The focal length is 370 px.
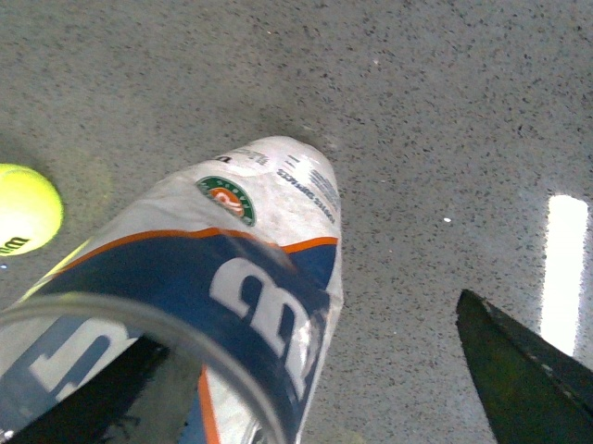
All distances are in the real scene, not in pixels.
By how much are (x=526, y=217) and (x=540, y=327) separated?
0.09m

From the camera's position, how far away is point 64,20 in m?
0.24

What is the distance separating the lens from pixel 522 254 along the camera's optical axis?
0.842 ft

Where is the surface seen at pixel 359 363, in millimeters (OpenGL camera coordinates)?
(53, -113, -307)

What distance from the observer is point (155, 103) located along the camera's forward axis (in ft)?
0.83

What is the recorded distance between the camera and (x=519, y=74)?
0.22m

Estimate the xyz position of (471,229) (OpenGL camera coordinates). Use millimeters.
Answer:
(121, -2, -255)

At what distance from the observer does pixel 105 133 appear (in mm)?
268

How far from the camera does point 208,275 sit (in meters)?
0.08

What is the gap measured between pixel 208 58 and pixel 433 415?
0.34 metres

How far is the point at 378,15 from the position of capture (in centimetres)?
21.7

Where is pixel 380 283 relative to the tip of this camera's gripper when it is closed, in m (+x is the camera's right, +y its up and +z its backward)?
(0.054, -0.021, -0.175)

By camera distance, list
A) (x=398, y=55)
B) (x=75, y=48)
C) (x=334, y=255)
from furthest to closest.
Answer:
(x=75, y=48)
(x=398, y=55)
(x=334, y=255)

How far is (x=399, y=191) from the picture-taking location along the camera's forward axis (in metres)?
0.25

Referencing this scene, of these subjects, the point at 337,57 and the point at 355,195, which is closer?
the point at 337,57

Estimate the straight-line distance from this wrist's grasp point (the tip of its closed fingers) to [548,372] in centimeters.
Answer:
5.1

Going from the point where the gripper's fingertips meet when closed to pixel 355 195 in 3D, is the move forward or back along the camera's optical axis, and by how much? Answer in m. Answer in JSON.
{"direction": "forward", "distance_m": 0.152}

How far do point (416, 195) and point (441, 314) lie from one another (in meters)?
0.10

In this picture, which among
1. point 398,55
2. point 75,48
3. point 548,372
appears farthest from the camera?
point 75,48

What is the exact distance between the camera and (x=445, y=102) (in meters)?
0.23

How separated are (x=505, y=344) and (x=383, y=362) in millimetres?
241

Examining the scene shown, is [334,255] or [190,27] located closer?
[334,255]

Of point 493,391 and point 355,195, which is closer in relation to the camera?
point 493,391

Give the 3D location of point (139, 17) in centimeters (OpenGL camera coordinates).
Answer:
(-10.1, 13.5, -23.5)

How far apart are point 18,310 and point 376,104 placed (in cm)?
21.4

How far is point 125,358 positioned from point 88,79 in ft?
0.82

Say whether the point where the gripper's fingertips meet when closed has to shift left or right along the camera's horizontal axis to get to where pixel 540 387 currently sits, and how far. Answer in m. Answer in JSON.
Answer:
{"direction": "right", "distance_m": 0.039}
